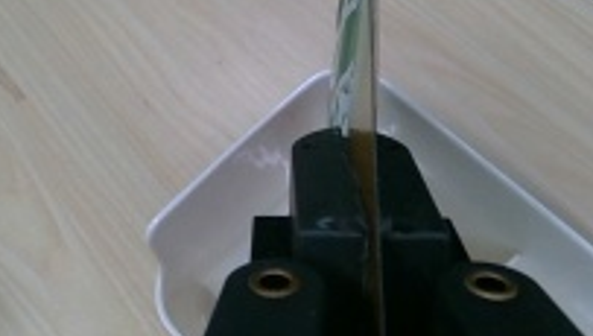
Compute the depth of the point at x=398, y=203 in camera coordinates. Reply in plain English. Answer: 9.0 centimeters, roughly.
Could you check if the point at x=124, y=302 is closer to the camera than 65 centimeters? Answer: yes
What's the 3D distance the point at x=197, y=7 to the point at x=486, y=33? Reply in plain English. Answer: Estimated: 18.4 centimeters.
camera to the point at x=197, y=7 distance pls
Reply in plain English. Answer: Maybe 40.6 centimeters.
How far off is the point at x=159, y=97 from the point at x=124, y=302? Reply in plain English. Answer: Best guess: 12.2 centimeters.
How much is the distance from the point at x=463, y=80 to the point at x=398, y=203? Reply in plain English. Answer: My estimate is 31.2 centimeters.
